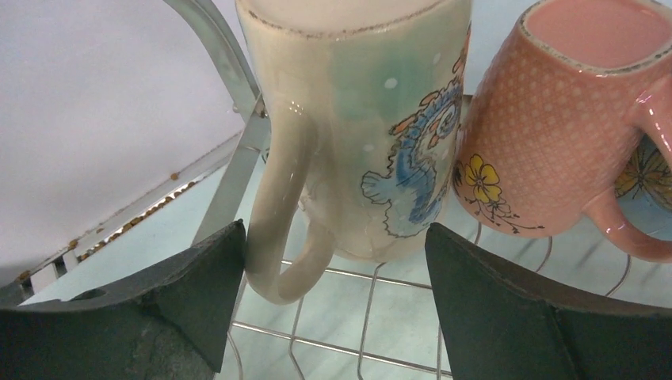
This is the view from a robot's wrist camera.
### does the beige patterned cup near (574, 90) fall within 5.4 cm of gripper tips
A: No B: Yes
A

